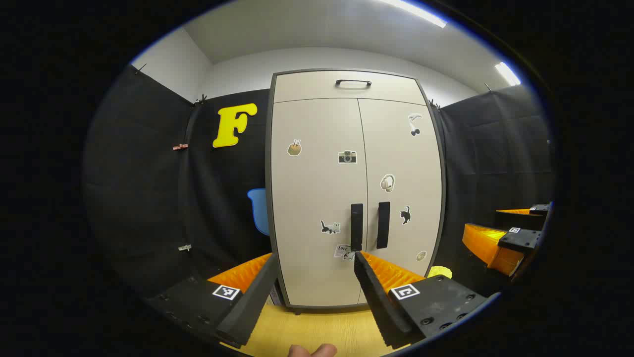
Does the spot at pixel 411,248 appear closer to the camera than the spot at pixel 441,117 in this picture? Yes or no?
yes
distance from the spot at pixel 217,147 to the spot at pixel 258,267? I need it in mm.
923
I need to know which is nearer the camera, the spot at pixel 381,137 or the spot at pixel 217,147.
spot at pixel 381,137
